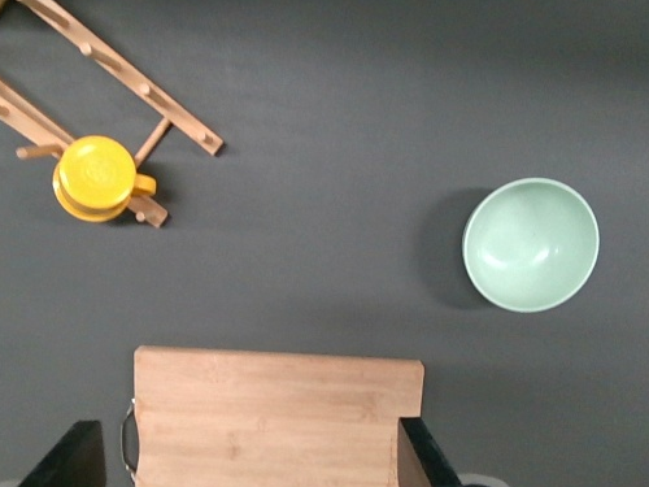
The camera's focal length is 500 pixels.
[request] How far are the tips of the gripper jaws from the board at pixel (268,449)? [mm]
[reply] approx 448 millimeters
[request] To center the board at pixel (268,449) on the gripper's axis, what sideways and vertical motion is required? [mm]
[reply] 9 millimeters to the left, 193 millimeters down
